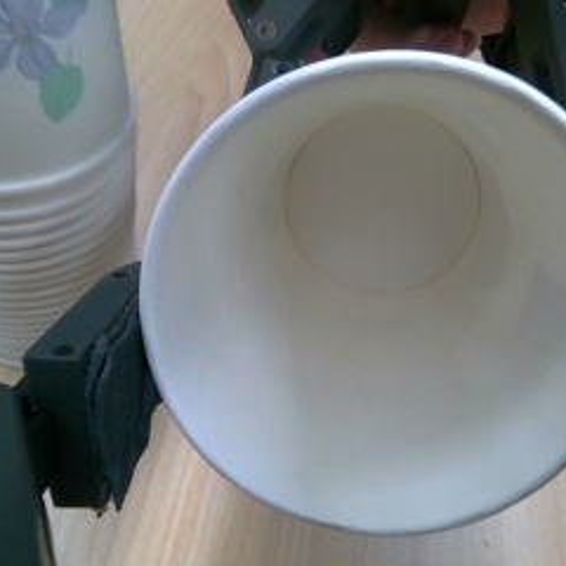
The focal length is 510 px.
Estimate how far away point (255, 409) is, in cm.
9.2
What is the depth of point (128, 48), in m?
0.32
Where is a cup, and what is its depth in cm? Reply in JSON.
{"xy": [395, 291], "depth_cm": 14.3}
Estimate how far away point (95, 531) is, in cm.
17.7
